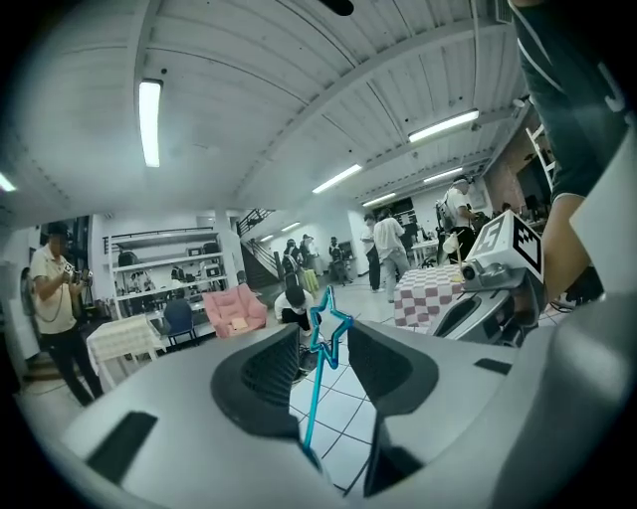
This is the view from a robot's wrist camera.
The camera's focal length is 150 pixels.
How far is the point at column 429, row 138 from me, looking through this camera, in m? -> approximately 2.18 metres
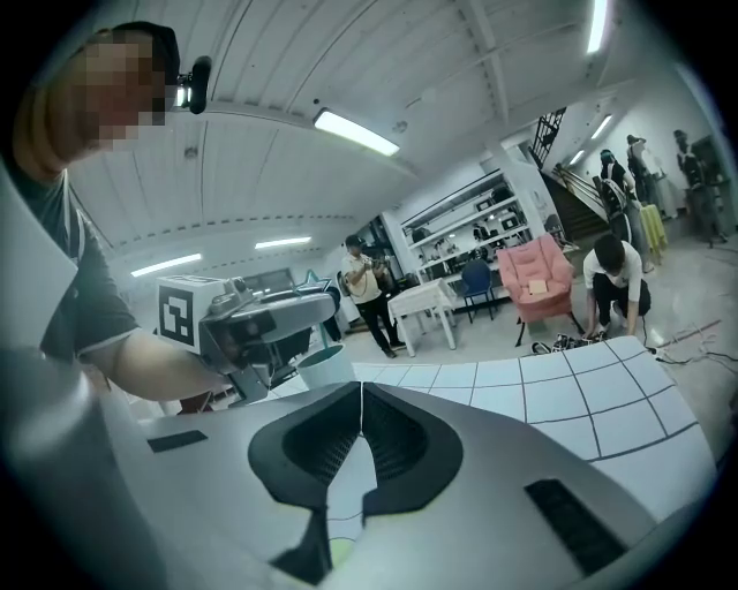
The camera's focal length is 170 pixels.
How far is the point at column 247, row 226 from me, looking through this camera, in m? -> approximately 2.57 metres
